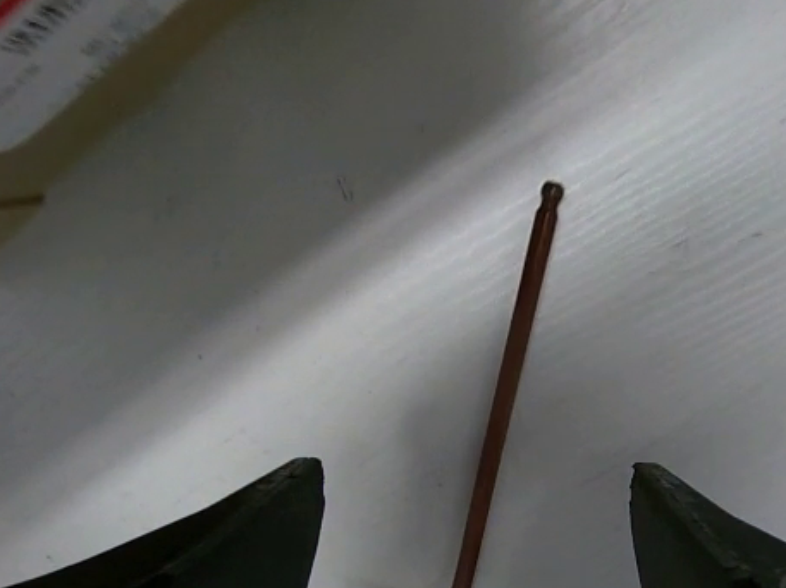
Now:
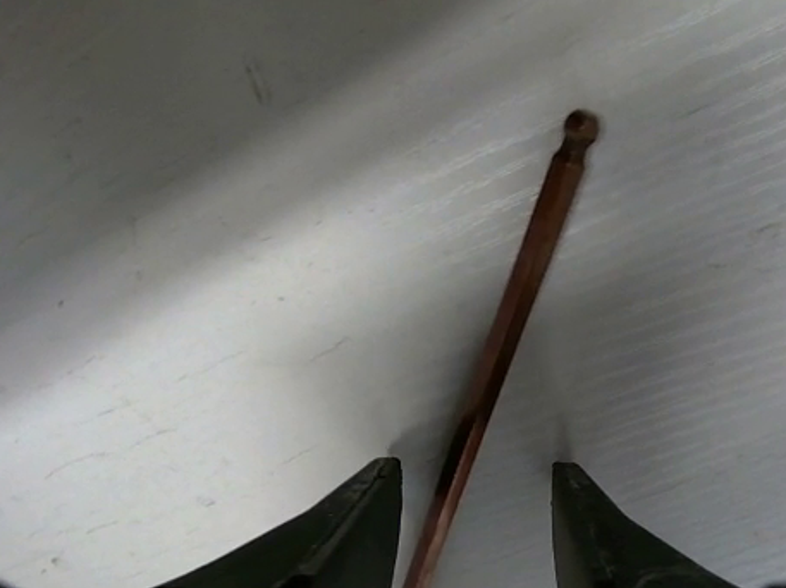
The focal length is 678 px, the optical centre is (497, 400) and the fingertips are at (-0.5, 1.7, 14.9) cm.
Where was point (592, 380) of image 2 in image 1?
[581, 367]
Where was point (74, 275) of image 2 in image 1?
[213, 334]
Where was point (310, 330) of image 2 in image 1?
[379, 355]
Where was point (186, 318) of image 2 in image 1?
[290, 358]
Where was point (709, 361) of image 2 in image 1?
[660, 342]
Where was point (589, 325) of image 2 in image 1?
[573, 325]
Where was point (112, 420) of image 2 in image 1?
[231, 446]
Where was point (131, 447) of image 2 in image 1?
[243, 467]
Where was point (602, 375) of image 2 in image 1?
[587, 362]
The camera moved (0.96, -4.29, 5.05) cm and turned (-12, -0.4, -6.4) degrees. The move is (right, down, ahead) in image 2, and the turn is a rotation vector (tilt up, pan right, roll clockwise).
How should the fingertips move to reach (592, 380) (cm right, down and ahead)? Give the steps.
In image 1: (581, 367)
Lens distortion: small
Without the rotation = (581, 367) rotated by (12, 0.4, 6.4) degrees = (600, 232)
Parallax in y = 232 - 380 = -148 px
Pixels from centre = 232 - 400 = -168 px
Depth = (focal length * move down - pixels from centre * move ahead) / parallax = (678 * (-4.29) - (-168) * 5.05) / (-148) = (-2908.62 - (-848.4)) / (-148) = -2060.22 / (-148) = 13.9 cm
Right of the camera = (x - centre x) * depth / focal length = (592 - 497) * 13.9 / 678 = 1.9 cm
Down from the camera = (y - centre y) * depth / focal length = (380 - 400) * 13.9 / 678 = -0.4 cm
From the fingertips = (right, down, depth) - fingertips = (1.9, -0.4, 13.9) - (-0.5, 1.7, 14.9) = (2.4, -2.1, -1.0) cm
Is that point where the fingertips would close? no
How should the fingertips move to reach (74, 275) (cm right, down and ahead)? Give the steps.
In image 1: (213, 334)
Lens distortion: small
Without the rotation = (213, 334) rotated by (12, 0.4, 6.4) degrees = (223, 153)
Parallax in x = 223 - 74 = 149 px
Pixels from centre = 223 - 497 = -274 px
Depth = (focal length * move right - pixels from centre * move ahead) / parallax = (678 * 0.96 - (-274) * 5.05) / 149 = (650.88 - (-1383.7)) / 149 = 2034.58 / 149 = 13.7 cm
Right of the camera = (x - centre x) * depth / focal length = (74 - 497) * 13.7 / 678 = -8.5 cm
Down from the camera = (y - centre y) * depth / focal length = (275 - 400) * 13.7 / 678 = -2.5 cm
From the fingertips = (right, down, depth) - fingertips = (-8.5, -2.5, 13.7) - (-0.5, 1.7, 14.9) = (-8.0, -4.2, -1.2) cm
Is that point where the fingertips would close? no
